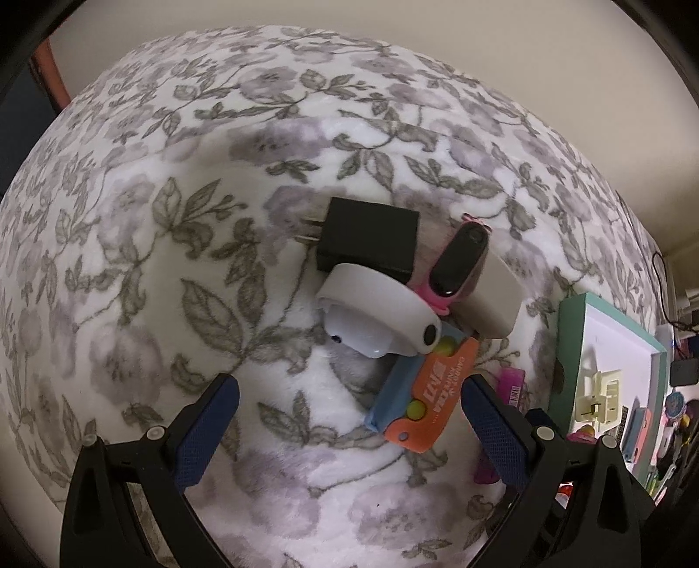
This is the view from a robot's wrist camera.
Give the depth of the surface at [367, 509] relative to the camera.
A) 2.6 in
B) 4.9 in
B
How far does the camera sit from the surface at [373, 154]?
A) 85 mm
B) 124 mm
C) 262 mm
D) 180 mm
D
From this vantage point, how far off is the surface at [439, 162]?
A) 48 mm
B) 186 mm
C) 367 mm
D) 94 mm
B
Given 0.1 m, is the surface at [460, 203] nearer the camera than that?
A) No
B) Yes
A
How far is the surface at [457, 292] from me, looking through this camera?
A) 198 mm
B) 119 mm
B
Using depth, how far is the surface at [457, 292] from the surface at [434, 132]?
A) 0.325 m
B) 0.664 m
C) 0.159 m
C
